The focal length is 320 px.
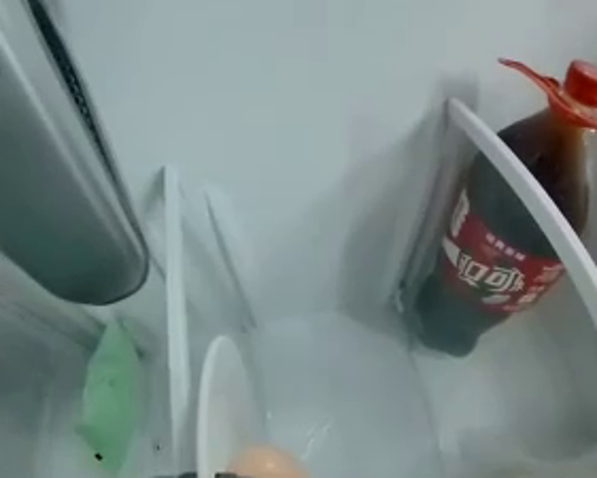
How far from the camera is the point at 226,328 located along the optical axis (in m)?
0.39

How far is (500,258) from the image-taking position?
22.7 centimetres

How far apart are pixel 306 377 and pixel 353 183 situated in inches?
9.35

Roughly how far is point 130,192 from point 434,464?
1.333ft

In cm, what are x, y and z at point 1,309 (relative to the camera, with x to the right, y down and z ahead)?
(-29.4, 5.4, 22.9)

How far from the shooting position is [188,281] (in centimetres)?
30.2

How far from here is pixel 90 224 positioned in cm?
6.0

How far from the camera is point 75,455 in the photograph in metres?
0.27

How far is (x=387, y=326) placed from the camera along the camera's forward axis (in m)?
0.41

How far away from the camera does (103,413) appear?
0.24 metres

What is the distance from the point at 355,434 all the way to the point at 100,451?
0.28m

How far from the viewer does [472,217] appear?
0.788ft

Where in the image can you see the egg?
(264,466)

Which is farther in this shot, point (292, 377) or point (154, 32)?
point (292, 377)

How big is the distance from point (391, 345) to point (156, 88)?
0.37 meters

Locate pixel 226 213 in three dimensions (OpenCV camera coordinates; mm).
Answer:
(-57, -22, 259)
